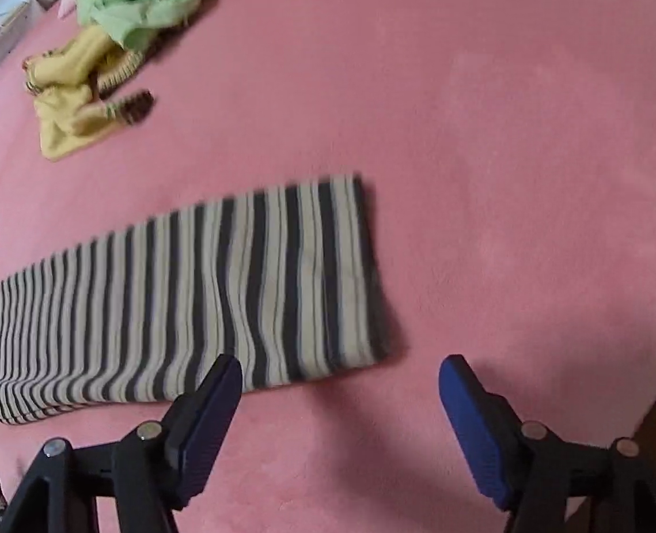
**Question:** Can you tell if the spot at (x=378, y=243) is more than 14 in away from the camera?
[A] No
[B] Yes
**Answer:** A

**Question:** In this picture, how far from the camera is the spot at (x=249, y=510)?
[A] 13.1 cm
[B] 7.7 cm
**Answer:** A

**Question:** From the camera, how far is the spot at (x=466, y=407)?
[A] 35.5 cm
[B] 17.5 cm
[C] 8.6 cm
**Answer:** C

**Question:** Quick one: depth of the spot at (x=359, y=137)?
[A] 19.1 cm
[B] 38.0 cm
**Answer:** A

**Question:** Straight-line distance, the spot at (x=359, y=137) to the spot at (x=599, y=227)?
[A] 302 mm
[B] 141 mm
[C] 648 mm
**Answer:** B

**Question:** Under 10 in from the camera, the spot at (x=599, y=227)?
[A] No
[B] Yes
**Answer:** B

